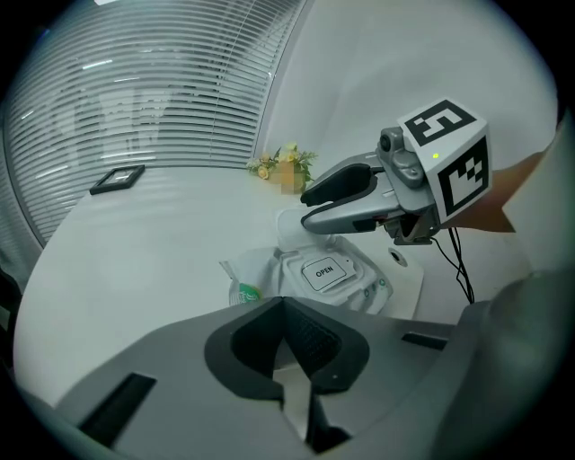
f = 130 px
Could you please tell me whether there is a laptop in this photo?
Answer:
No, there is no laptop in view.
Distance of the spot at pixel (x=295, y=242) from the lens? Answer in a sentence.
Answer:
From the viewpoint of this photo, the spot at pixel (x=295, y=242) is 0.144 metres away.
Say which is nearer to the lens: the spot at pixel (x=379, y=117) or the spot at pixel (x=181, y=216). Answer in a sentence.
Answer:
Of the spot at pixel (x=379, y=117) and the spot at pixel (x=181, y=216), nearest the camera position is the spot at pixel (x=181, y=216).
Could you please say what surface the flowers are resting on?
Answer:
A white tabletop
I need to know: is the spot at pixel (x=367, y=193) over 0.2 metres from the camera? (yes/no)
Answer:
no
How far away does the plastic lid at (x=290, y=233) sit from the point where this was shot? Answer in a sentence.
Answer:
The plastic lid at (x=290, y=233) has a depth from the camera of 0.147 metres.
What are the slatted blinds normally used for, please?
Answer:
Blocking light and giving privacy
